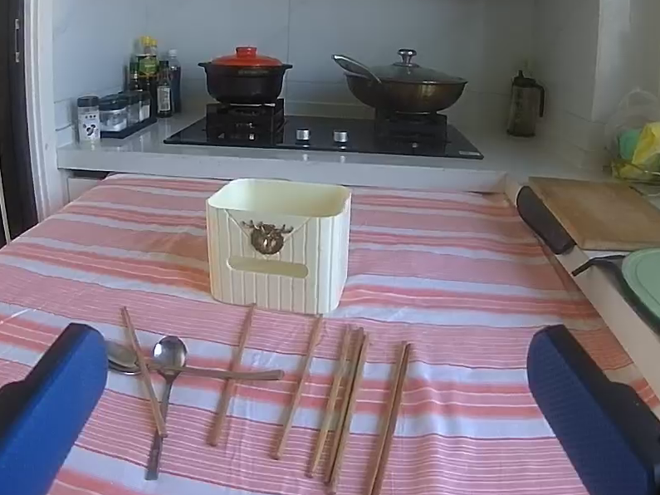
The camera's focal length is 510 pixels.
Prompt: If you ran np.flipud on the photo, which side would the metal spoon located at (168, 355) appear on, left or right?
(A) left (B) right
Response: A

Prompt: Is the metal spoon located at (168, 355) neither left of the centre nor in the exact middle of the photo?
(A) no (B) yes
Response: A

